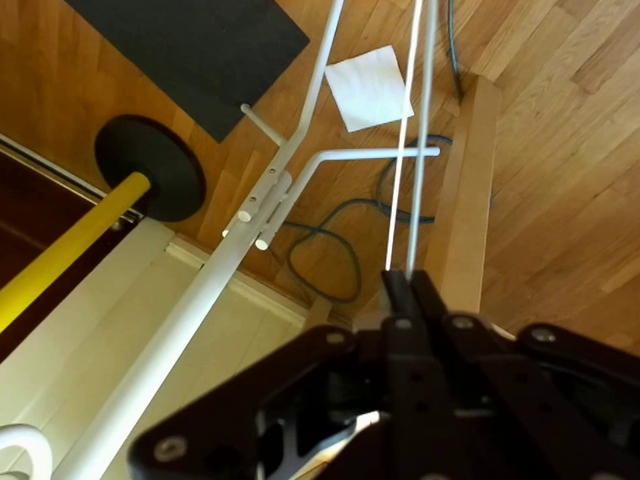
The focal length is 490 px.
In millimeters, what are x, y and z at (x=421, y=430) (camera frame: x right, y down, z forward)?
(17, 32, 82)

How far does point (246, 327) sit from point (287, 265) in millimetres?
239

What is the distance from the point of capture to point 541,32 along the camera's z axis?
2.987 ft

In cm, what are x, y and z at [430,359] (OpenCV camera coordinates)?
(2.4, 2.6, 10.5)

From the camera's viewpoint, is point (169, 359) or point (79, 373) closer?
point (169, 359)

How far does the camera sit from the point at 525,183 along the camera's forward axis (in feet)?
3.62

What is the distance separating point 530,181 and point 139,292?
3.622 ft

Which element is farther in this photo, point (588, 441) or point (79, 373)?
point (79, 373)

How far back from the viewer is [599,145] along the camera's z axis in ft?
3.29

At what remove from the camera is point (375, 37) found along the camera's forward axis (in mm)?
1019

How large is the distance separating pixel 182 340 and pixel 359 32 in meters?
0.75

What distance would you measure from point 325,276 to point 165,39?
0.78m

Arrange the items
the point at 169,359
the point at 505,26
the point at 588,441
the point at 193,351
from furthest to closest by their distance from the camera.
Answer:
the point at 193,351 > the point at 505,26 > the point at 169,359 > the point at 588,441

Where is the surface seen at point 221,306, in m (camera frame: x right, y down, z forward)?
(-0.316, 0.212, 1.557)

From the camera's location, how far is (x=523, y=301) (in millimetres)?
1319

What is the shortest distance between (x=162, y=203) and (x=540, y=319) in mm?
1151

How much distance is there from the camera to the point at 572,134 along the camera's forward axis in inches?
39.62

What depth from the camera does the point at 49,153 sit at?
1558mm

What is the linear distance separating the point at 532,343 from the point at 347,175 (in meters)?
1.15

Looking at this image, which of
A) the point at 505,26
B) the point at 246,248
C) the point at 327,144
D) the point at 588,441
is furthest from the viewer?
the point at 327,144

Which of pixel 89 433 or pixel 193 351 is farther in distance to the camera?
pixel 193 351

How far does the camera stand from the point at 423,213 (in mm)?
1256

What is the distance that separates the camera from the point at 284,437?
103 millimetres
